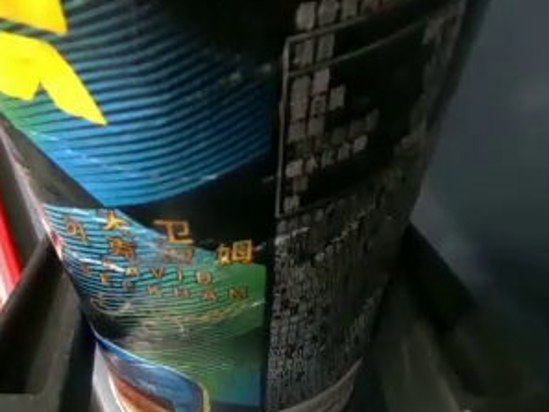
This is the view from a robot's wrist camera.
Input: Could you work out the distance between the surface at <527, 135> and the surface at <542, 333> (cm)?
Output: 7.8 cm.
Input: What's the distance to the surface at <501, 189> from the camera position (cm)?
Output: 22.2 cm.
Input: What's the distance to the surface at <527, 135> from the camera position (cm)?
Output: 23.6 cm.
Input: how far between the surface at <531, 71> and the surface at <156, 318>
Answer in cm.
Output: 21.6 cm.
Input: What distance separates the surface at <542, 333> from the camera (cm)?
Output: 19.1 cm.
